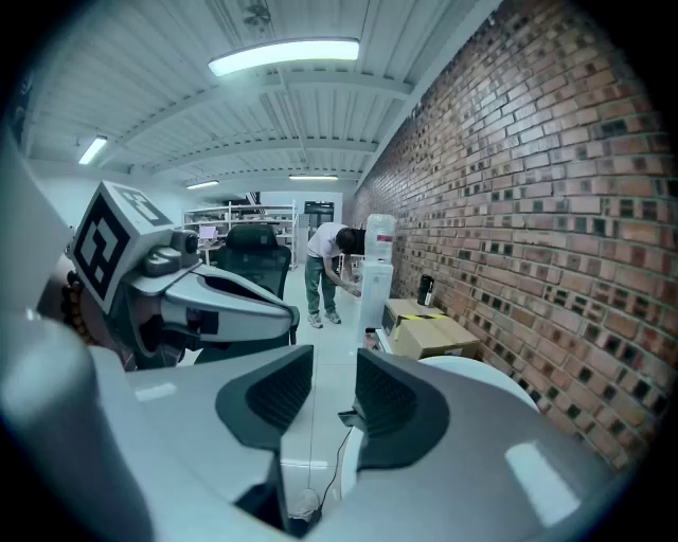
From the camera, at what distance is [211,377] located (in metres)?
0.05

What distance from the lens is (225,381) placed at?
5.3cm

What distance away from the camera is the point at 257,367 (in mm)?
69

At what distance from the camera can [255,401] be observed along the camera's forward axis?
2.13 inches

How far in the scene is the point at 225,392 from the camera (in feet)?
0.15

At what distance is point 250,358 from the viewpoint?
78 mm

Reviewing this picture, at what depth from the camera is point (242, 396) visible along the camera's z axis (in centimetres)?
4.8

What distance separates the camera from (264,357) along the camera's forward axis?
0.08 meters
